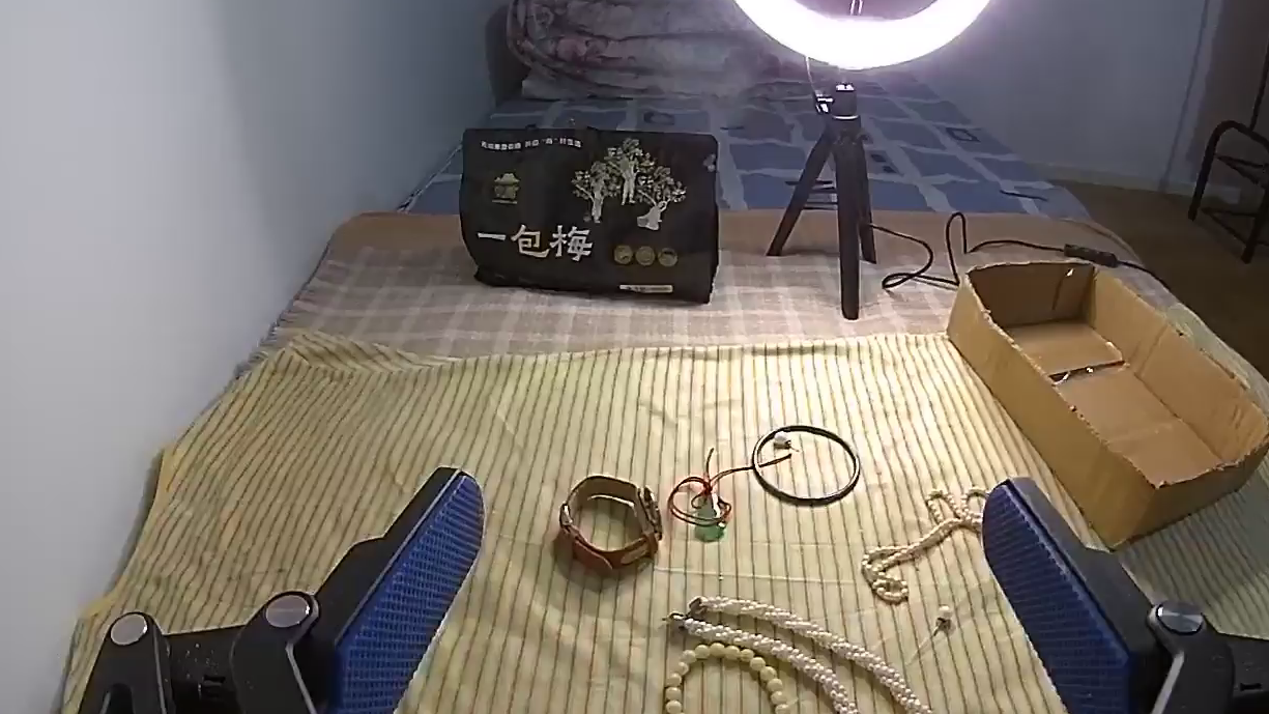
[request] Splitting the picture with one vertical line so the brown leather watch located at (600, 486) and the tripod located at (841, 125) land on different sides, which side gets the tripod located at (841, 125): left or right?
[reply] Right
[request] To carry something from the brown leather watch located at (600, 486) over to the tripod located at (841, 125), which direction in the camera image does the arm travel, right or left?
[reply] Right
